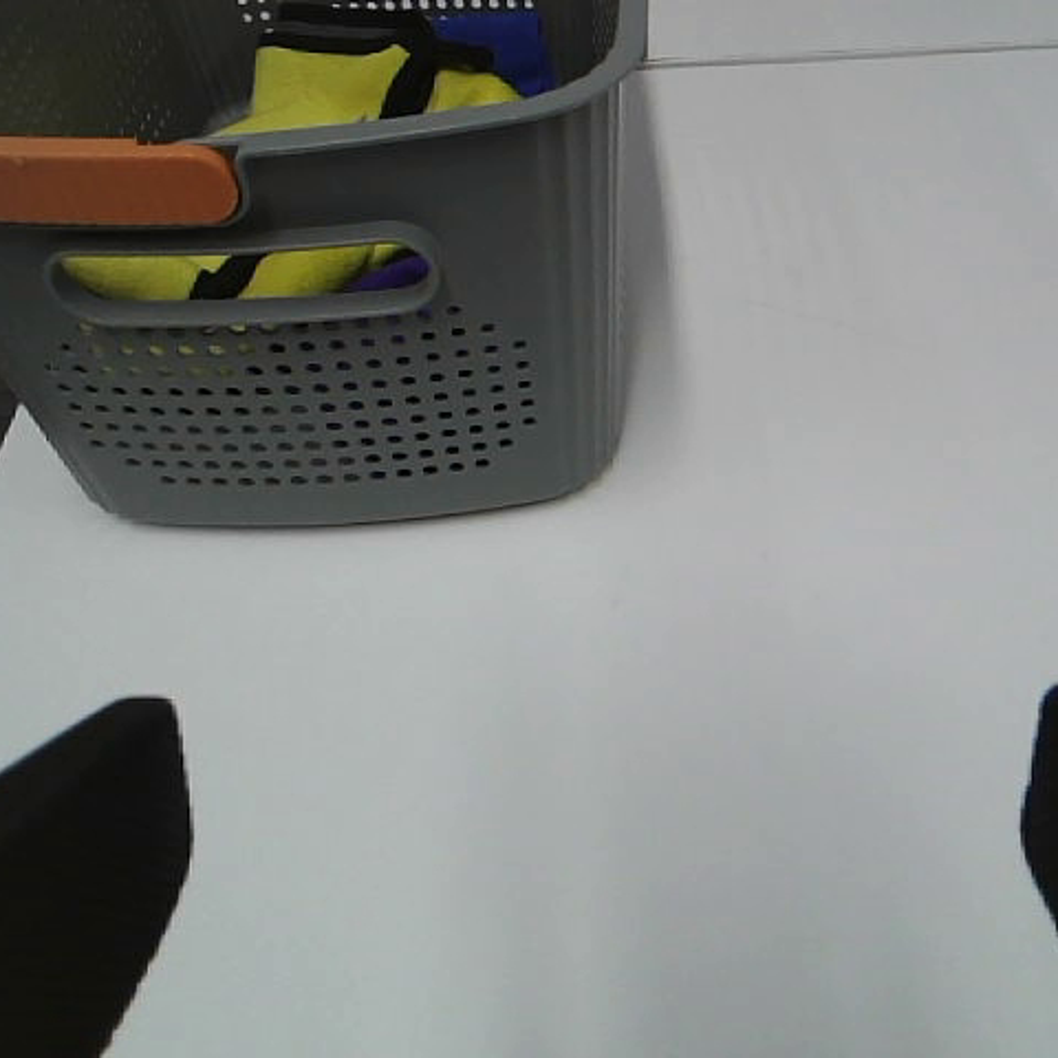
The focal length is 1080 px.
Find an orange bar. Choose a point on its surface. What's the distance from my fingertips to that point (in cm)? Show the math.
Where the fingertips would meet: pixel (603, 766), depth ≈ 12.1 cm
Orange bar: pixel (69, 181), depth ≈ 29.3 cm
Ahead = object depth - fingertip depth = 29.3 - 12.1 = 17.2 cm
Right of the fingertips ≈ -14.3 cm
Down from the fingertips ≈ -11.1 cm
Straight-line distance = √(ahead² + right² + down²) = √(17.2² + (-14.3)² + (-11.1)²) = 25.0 cm
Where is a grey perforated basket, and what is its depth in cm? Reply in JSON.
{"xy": [347, 375], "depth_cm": 36.6}
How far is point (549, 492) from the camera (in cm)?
43.3
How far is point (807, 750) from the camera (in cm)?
36.9
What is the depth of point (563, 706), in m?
0.384
